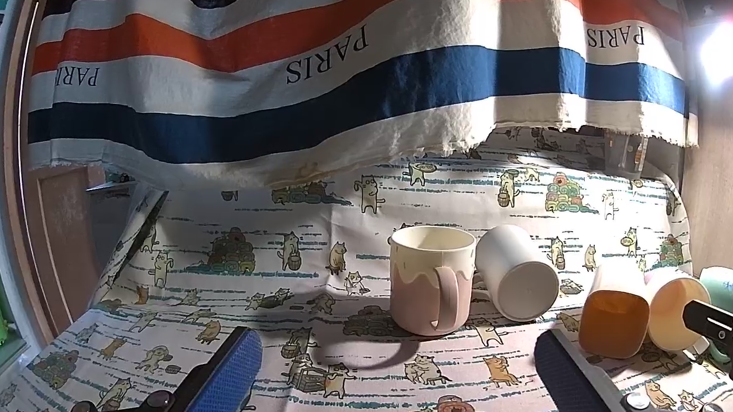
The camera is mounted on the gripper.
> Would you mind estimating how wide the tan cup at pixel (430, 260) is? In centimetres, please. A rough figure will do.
I'd say 8 cm.
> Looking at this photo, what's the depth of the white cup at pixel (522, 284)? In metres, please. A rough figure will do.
Looks like 0.31 m.
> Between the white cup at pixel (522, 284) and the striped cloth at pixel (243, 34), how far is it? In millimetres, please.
About 463 mm apart.
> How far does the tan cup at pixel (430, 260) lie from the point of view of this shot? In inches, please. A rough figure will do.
11 in.
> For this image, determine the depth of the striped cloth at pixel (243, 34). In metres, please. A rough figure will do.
Looks like 0.34 m.
